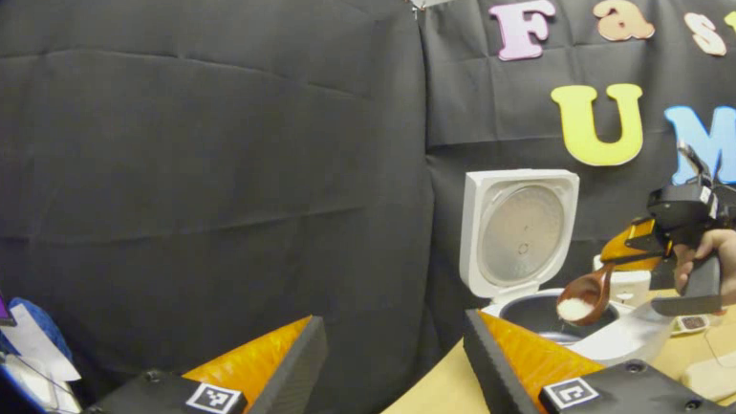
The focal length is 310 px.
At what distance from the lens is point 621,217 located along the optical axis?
2.488 ft

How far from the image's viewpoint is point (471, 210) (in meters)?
0.471

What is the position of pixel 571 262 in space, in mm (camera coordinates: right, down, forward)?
(702, 237, 882)

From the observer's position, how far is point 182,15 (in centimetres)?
47.4

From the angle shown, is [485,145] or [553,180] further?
[485,145]

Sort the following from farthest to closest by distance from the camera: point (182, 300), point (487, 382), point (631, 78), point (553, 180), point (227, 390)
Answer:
1. point (631, 78)
2. point (182, 300)
3. point (553, 180)
4. point (487, 382)
5. point (227, 390)

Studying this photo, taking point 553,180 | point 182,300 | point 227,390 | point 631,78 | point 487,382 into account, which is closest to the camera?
point 227,390

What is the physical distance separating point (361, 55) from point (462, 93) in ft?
1.482

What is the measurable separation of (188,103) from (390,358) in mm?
1189

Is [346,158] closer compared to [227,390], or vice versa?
[227,390]

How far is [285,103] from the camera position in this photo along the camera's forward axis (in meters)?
0.742

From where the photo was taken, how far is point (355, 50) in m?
0.925

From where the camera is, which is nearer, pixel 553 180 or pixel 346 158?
pixel 553 180

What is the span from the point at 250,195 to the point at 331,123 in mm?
351

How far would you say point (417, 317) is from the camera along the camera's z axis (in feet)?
3.999

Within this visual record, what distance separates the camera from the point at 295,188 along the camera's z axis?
2.608 ft

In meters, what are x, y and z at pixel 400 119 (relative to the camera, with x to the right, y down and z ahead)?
(0.125, -0.383, 1.122)

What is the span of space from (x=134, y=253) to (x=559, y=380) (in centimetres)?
68.7

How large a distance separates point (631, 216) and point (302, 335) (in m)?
1.080

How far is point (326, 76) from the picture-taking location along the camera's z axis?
0.841 meters

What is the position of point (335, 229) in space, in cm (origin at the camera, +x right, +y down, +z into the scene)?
(-9.9, 7.9, 90.7)

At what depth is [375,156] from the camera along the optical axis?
102.2 cm

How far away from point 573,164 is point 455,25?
2.878 ft
